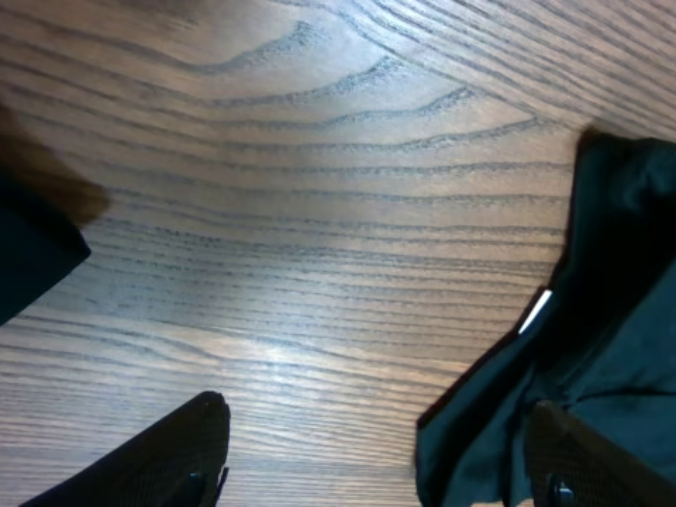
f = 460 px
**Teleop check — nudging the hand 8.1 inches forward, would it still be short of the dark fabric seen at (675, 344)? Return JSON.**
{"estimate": false}

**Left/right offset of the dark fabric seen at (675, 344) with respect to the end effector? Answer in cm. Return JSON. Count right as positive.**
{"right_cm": 15}

